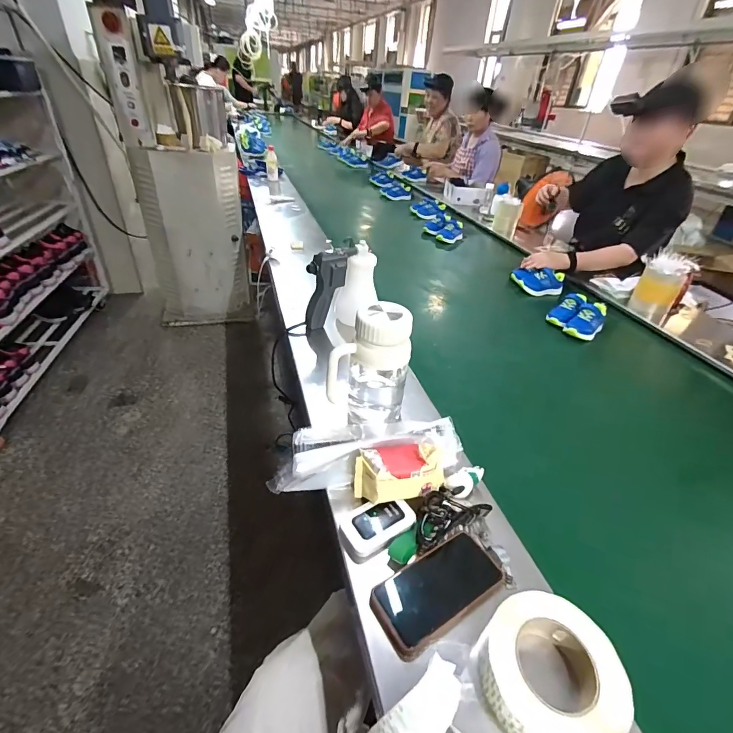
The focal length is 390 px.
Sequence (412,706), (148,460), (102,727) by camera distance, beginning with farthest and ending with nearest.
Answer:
(148,460)
(102,727)
(412,706)

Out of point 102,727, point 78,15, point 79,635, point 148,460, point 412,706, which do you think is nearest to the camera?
point 412,706

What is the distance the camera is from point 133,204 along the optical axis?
2280 millimetres

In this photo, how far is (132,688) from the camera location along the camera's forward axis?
891mm

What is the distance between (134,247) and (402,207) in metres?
1.64

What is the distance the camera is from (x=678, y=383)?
1036mm

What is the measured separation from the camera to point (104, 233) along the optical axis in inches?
87.09

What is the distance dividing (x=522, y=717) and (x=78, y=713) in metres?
1.01

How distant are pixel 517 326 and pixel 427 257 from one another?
0.57m

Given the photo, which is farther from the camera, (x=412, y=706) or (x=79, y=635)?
(x=79, y=635)

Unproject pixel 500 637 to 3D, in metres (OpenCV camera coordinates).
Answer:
(0.139, 0.280, 0.405)

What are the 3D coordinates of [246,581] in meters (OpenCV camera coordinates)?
(-0.345, 0.616, 1.124)

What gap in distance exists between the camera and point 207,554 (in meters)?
1.17

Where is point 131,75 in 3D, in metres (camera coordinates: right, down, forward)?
(-1.022, -1.267, 1.704)

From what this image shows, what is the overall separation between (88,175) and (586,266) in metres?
2.40

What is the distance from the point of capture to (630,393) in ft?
3.53

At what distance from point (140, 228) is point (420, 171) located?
1.78 m

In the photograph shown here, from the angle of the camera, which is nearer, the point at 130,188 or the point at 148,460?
the point at 148,460

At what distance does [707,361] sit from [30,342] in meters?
2.38

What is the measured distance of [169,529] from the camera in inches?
47.95

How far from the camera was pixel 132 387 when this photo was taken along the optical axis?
173.3cm

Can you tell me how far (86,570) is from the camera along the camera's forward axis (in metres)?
1.10

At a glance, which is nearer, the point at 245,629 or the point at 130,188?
the point at 245,629
